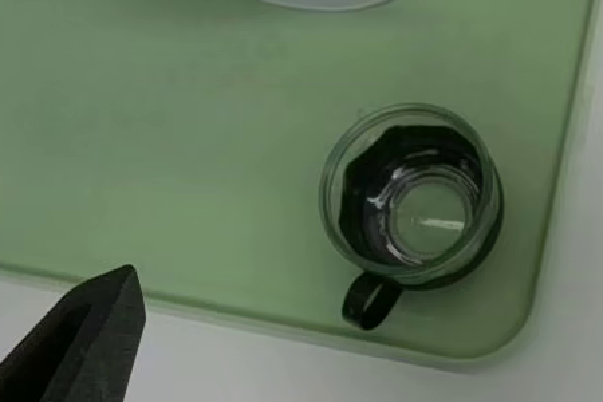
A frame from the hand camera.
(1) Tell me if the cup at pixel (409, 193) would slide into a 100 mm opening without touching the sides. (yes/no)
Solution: yes
